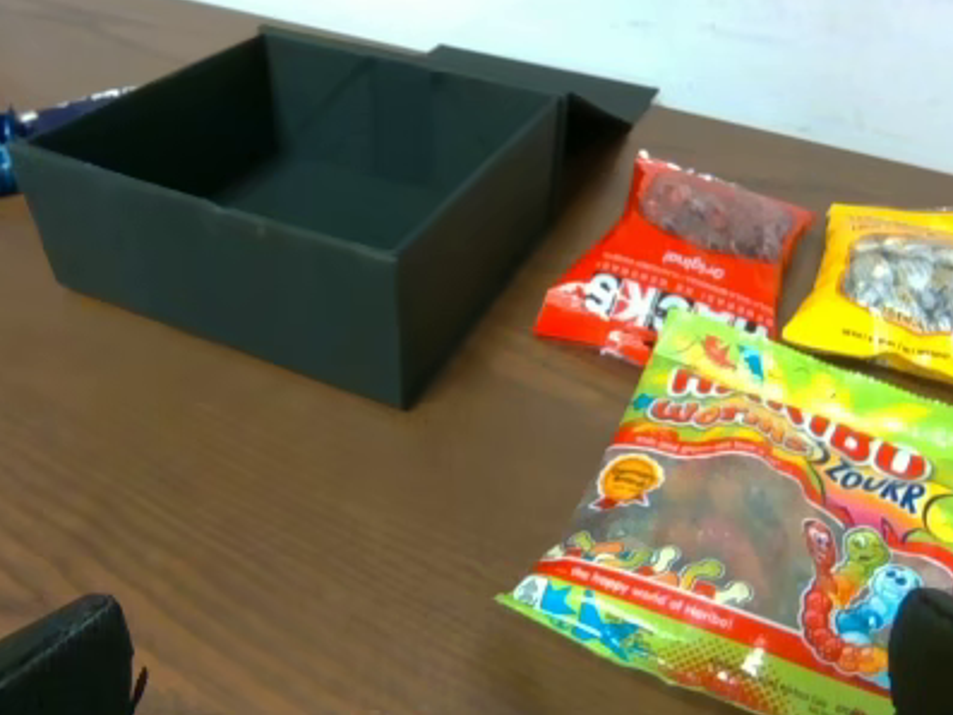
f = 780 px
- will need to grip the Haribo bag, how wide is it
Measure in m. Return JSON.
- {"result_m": 0.120}
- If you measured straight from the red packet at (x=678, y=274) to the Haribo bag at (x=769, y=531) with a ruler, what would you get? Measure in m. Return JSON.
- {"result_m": 0.148}
